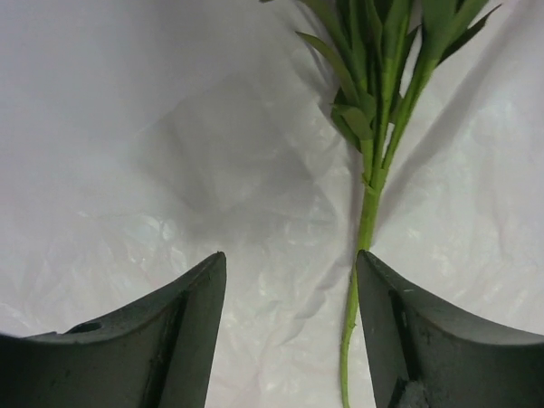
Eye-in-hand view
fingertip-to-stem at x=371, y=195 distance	4.4 cm
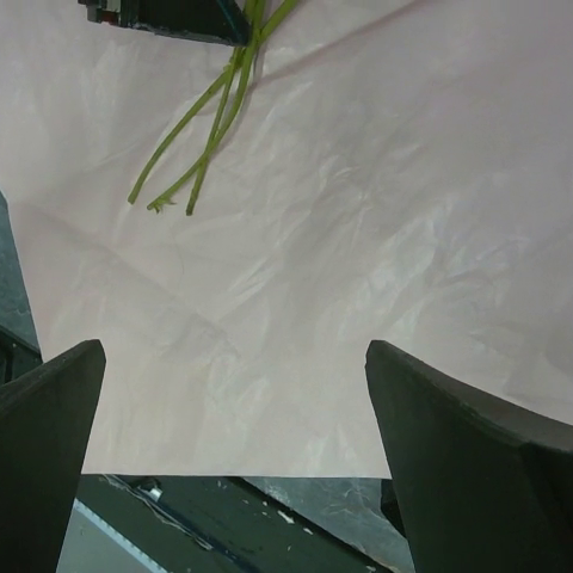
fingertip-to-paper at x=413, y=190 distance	16.7 cm
